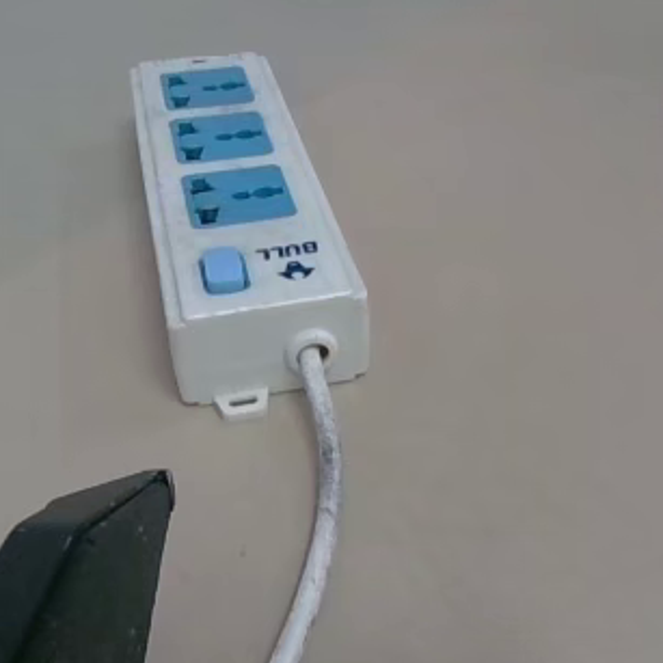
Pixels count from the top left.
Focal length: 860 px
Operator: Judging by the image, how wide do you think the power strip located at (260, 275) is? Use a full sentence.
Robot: From the image, the width of the power strip located at (260, 275) is estimated at 5.2 centimeters.
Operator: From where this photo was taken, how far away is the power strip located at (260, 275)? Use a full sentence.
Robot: Relative to the camera, the power strip located at (260, 275) sits at a depth of 23.4 centimeters.
